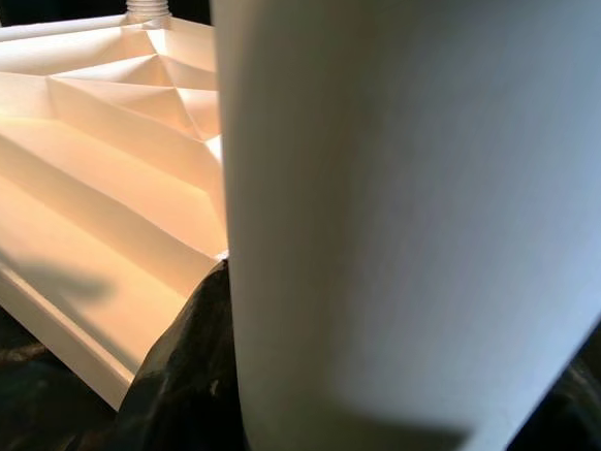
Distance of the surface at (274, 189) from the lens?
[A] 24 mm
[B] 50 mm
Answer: B
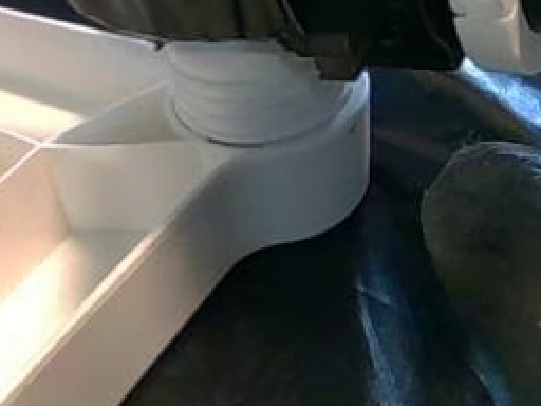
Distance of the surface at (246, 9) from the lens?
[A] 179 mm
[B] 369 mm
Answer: A
